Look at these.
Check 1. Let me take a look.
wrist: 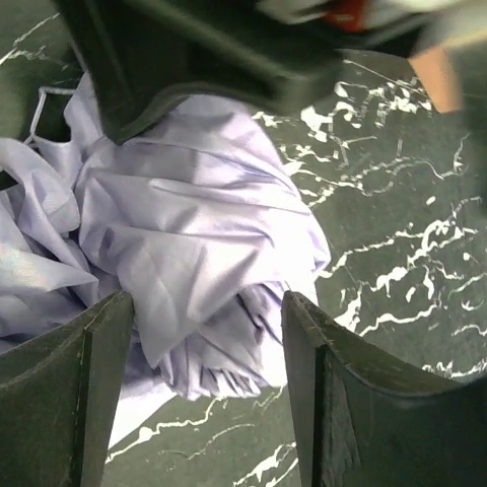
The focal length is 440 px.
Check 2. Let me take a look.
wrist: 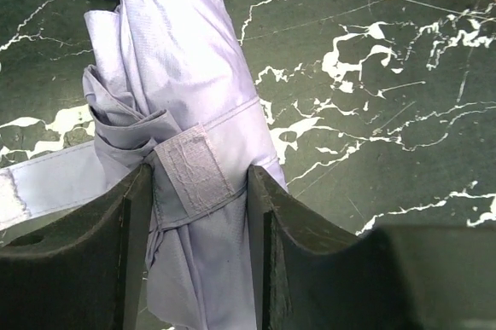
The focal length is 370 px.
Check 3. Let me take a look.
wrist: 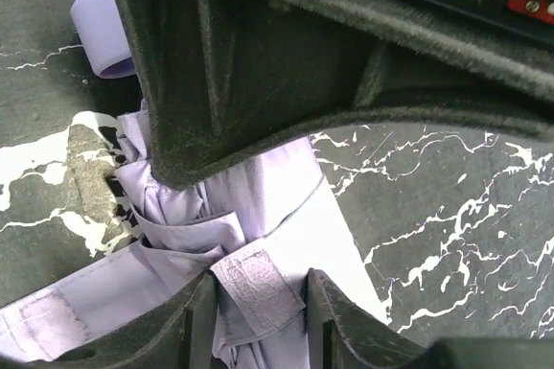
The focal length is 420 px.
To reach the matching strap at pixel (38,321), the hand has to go left.
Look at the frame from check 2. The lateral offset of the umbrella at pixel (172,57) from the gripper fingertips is 0.9 cm left.
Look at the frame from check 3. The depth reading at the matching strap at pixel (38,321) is 14.8 cm.
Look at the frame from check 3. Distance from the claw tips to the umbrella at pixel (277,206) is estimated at 2.8 cm.
